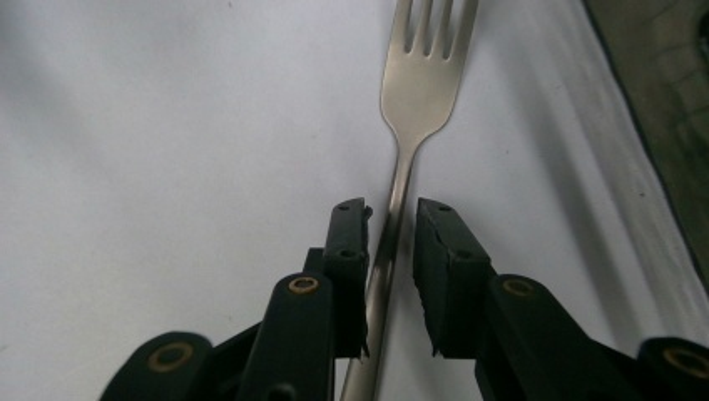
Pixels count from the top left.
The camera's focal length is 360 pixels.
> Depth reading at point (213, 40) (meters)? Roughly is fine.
0.12
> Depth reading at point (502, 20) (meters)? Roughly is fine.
0.11
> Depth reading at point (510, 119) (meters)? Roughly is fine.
0.11
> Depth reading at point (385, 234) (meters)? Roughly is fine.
0.10
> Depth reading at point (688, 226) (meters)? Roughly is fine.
0.10
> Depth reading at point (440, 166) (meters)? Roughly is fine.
0.11
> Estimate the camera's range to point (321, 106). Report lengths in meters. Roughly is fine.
0.11
